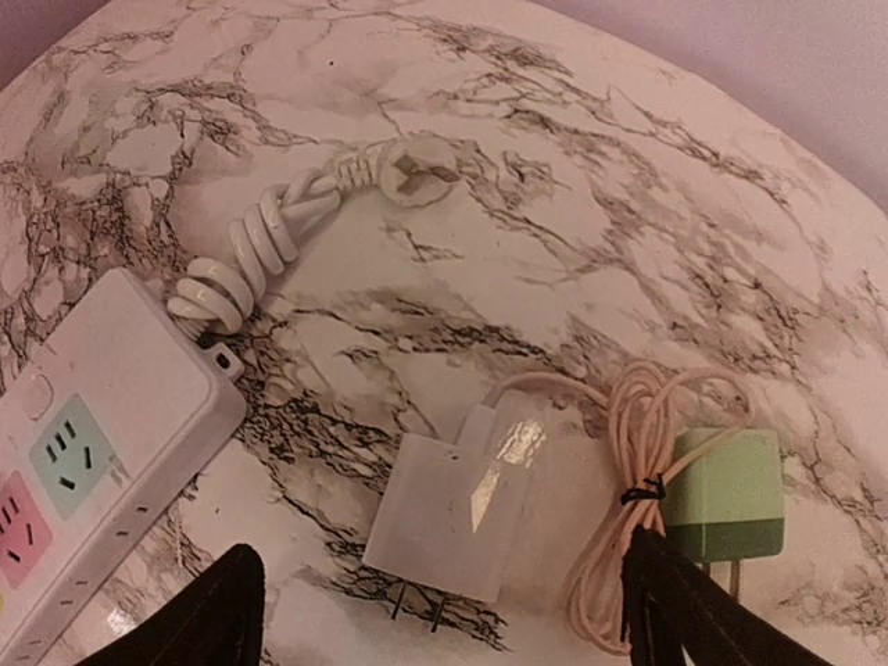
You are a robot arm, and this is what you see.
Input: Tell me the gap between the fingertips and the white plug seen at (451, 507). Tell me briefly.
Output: The white plug seen at (451, 507) is located 3.6 cm from the end effector's fingertips.
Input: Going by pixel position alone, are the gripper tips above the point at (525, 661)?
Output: Yes.
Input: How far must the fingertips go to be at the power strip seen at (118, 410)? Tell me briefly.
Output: Measured from the fingertips, the power strip seen at (118, 410) is 11.8 cm away.
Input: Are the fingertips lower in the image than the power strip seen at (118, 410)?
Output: Yes.
